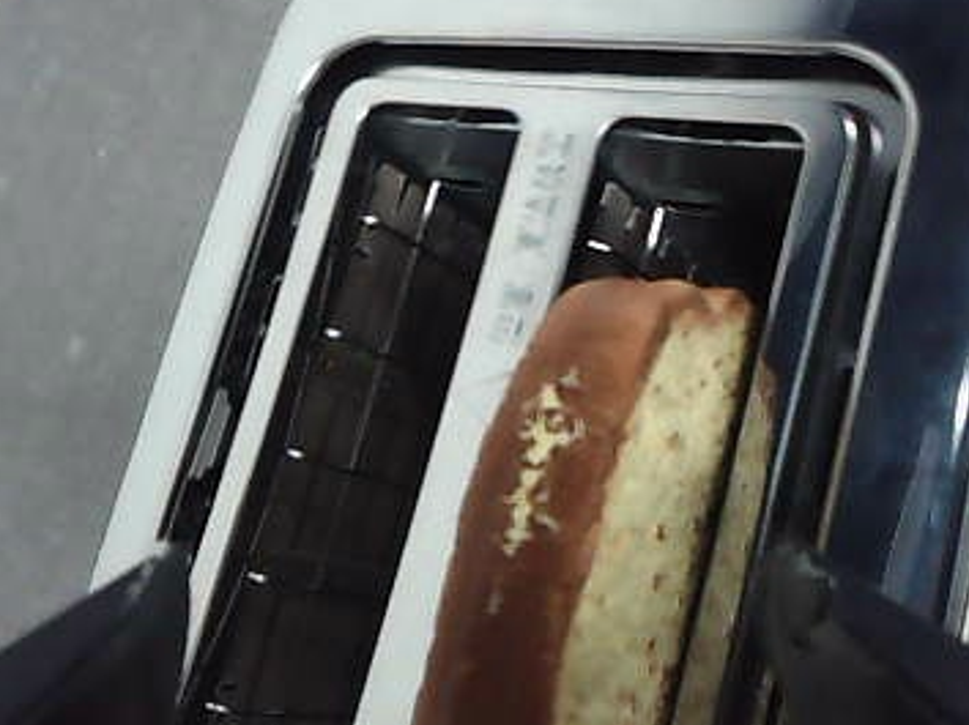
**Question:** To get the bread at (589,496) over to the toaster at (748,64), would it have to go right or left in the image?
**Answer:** right

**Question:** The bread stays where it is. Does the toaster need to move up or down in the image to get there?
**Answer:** down

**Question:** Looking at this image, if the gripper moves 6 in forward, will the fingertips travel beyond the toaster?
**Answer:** Yes

